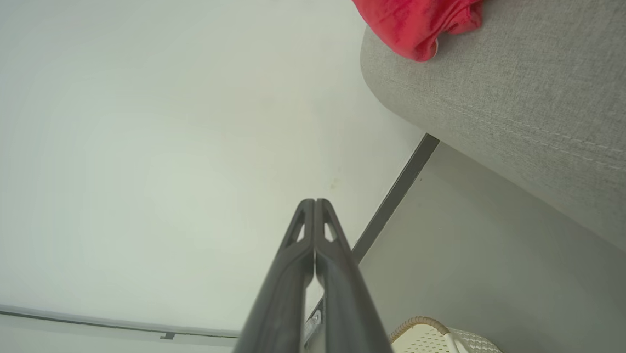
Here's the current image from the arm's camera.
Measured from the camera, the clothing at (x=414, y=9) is 210 mm away.
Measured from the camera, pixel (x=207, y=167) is 618 mm away.
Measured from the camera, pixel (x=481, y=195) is 531 mm away.
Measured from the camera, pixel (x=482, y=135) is 223 mm away.
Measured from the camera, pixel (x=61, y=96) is 501 mm away.
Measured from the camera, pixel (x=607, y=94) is 128 mm away.
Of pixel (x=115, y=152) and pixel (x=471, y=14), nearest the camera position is pixel (x=471, y=14).
